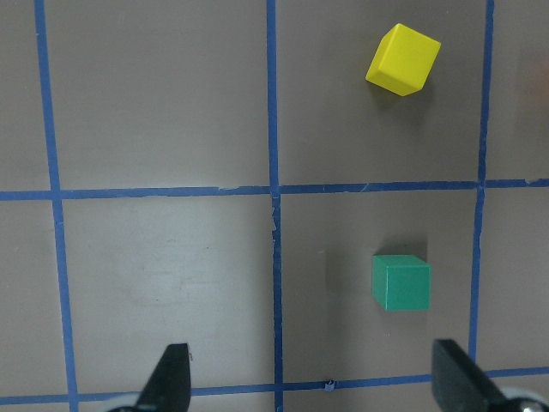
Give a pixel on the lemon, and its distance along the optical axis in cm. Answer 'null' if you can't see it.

null

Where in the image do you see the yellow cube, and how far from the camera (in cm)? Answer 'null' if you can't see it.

(x=404, y=57), 39 cm

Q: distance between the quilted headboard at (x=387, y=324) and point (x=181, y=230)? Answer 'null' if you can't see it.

null

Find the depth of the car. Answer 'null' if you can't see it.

null

